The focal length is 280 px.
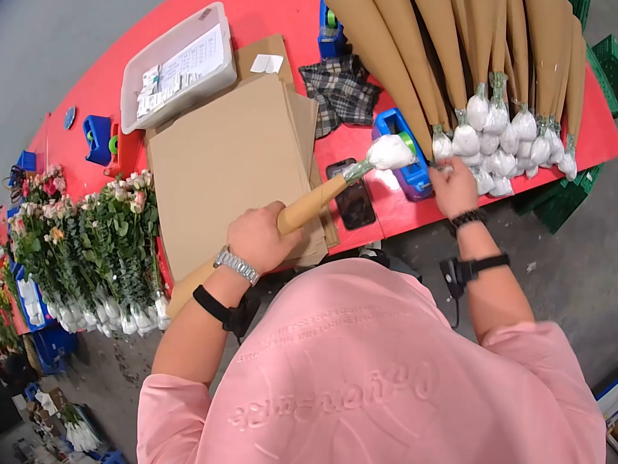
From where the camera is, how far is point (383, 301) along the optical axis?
318 mm

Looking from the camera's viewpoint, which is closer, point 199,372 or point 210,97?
point 199,372

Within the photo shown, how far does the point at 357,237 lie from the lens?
0.656m

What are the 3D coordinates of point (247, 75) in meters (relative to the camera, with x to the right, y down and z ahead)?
(-0.183, -0.435, 0.672)

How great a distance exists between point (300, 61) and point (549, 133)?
0.674m

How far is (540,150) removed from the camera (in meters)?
0.422

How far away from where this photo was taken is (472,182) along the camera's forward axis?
15.62 inches

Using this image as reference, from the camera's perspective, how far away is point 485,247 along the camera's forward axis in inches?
14.22

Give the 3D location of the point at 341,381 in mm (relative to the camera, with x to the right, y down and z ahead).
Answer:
(28, 139, 229)

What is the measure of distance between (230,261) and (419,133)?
43.6 centimetres

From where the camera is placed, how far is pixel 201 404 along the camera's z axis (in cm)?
27.2

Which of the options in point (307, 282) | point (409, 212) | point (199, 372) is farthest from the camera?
point (409, 212)

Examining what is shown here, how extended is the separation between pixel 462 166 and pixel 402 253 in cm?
103.1

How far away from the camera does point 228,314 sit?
14.40 inches

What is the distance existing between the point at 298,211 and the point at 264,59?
1.707 feet

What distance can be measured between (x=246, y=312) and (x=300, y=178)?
0.297 metres

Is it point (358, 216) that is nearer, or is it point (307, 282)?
point (307, 282)

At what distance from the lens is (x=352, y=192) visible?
0.649 meters

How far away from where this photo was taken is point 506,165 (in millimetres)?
474

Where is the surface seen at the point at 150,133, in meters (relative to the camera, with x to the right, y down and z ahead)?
(-0.542, -0.329, 0.775)

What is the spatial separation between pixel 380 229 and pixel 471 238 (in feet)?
0.919

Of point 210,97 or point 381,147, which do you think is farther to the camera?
point 210,97

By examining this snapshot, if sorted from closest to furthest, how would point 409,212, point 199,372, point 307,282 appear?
point 199,372, point 307,282, point 409,212
